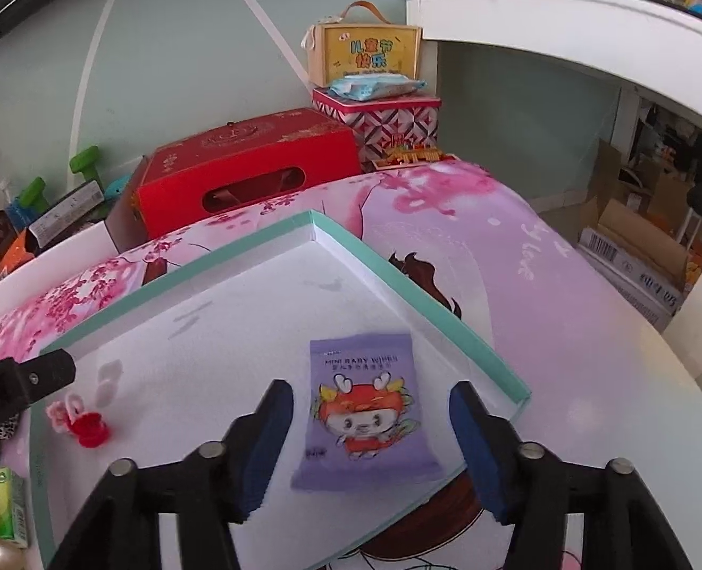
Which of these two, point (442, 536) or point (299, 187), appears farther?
point (299, 187)

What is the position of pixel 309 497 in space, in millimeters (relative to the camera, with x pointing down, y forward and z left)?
(104, 136, 22)

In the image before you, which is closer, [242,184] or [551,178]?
[242,184]

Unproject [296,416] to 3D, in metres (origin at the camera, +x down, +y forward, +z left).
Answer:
(0.073, 0.172, 0.031)

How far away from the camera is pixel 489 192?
33.9cm

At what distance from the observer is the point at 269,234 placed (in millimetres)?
274

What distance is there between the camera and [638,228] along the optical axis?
1.273ft

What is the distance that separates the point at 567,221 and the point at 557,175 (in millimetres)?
208

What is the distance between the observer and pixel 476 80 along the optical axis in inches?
28.71

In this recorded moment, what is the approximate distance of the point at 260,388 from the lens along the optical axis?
18.7cm

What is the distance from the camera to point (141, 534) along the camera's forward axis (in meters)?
0.045

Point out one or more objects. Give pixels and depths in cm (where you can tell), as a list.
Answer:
- hair tie (81, 420)
- tray (416, 298): 20.1 cm

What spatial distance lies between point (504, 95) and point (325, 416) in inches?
39.89

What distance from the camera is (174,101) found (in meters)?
0.514

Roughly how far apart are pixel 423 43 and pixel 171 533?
30.70 inches

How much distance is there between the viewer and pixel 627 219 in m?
0.409

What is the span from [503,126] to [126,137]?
1.010 metres

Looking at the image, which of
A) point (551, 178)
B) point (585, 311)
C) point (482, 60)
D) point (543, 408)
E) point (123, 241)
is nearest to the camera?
point (543, 408)
